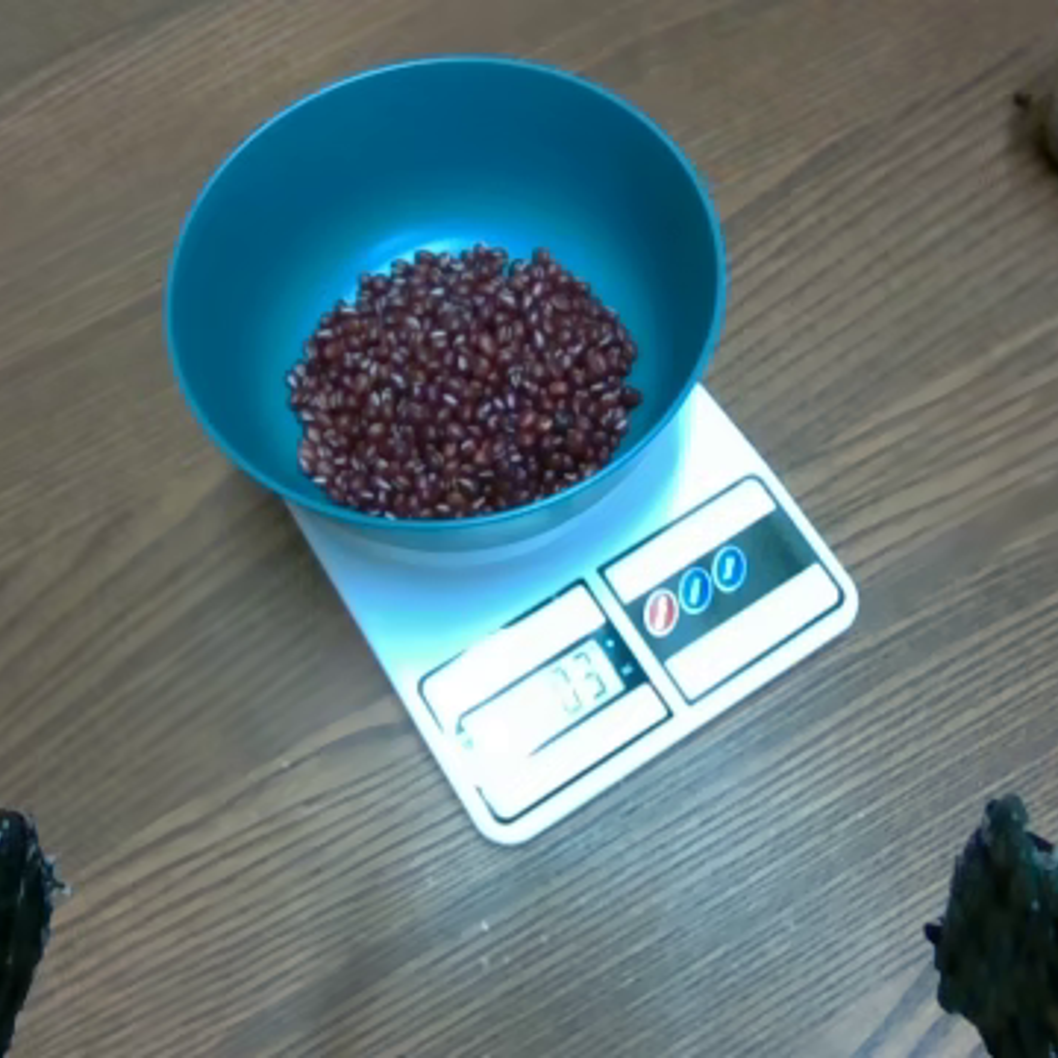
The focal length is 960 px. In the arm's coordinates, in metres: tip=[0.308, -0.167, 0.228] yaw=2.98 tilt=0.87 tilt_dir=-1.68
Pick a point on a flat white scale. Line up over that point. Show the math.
Flat white scale: at (539, 771)
Going straight down, the gripper lands at: (550, 926)
Gap right in the picture ≈ -0.004 m
Gap up in the picture ≈ 0.047 m
Picture right, in the arm's axes = (cos(yaw), sin(yaw)) = (cos(2.98), sin(2.98)) = (-0.987, 0.161)
Picture up, in the arm's axes = (-sin(yaw), cos(yaw)) = (-0.161, -0.987)
Move = gap right × picture right + gap up × picture up = -0.004 × (-0.987, 0.161) + 0.047 × (-0.161, -0.987) = (-0.004, -0.047) m
Goal = tip + move = (0.308, -0.167) + (-0.004, -0.047) = (0.304, -0.214) m
Length of the move = √((-0.004)² + (-0.047)²) = 0.047 m
Already lined up (within 0.02 m)? 0.047 ≥ 0.02, so no
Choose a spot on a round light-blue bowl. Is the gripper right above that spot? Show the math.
Round light-blue bowl: at (245, 265)
Going straight down, the gripper lands at: (550, 926)
Gap right in the picture ≈ -0.100 m
Gap up in the picture ≈ 0.203 m
Picture right, in the arm's axes = (cos(yaw), sin(yaw)) = (cos(2.98), sin(2.98)) = (-0.987, 0.161)
Picture up, in the arm's axes = (-sin(yaw), cos(yaw)) = (-0.161, -0.987)
Move = gap right × picture right + gap up × picture up = -0.100 × (-0.987, 0.161) + 0.203 × (-0.161, -0.987) = (0.066, -0.216) m
Goal = tip + move = (0.308, -0.167) + (0.066, -0.216) = (0.374, -0.383) m
Length of the move = √(0.066² + (-0.216)²) = 0.226 m
Lined up (within 0.02 m)? 0.226 ≥ 0.02, so no
